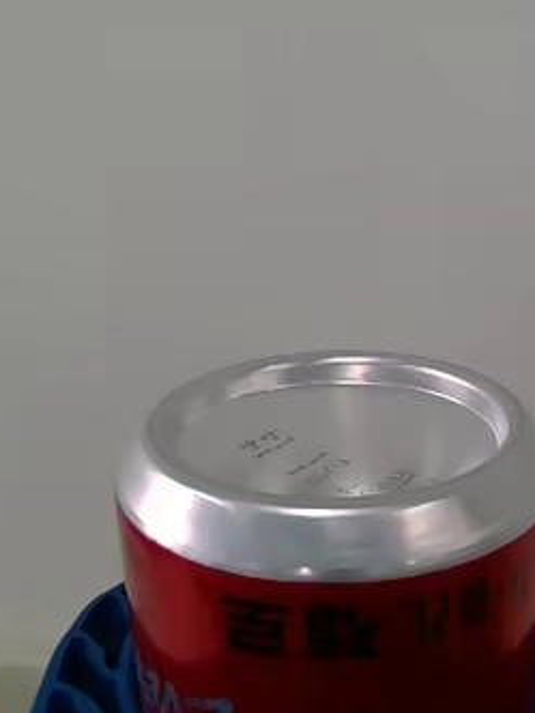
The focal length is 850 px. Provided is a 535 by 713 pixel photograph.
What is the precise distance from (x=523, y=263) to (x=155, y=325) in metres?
0.132

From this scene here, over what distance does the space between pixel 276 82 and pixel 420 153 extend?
0.053 m

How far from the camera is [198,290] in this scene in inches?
11.92

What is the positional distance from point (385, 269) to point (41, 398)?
0.458ft

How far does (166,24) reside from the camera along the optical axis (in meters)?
0.279

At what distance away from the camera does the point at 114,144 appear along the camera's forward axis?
29.4cm

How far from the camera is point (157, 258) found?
30.2 cm

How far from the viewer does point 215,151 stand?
0.287m

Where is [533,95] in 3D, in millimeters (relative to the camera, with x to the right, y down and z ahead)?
(86, -84, 260)

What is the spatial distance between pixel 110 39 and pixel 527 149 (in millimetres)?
145

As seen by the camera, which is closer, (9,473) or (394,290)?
(394,290)

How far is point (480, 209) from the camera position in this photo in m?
0.273

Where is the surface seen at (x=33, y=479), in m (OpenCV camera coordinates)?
(-0.090, 0.047, 0.340)

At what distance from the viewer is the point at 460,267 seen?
0.280 metres

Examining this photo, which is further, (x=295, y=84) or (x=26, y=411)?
(x=26, y=411)

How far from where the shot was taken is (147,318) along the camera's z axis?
1.018 ft

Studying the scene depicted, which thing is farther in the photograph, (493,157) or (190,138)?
(190,138)
